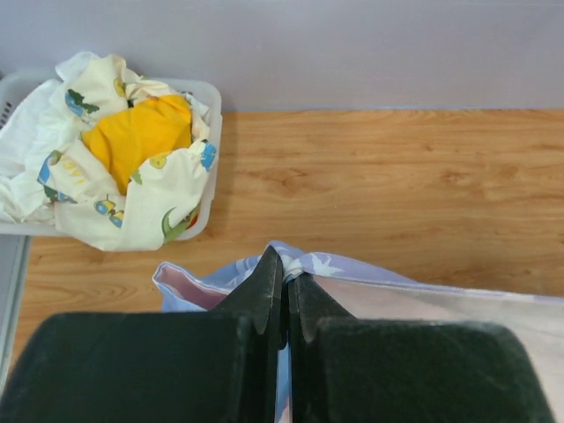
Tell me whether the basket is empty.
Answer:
No, it holds fabric.
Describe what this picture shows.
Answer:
A black gripper holds the edge of a pale pink and bluish-purple cloth over a wooden surface, with a white basket of patterned and yellow fabric at the upper left.
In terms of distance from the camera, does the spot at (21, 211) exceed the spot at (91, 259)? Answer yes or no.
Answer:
no
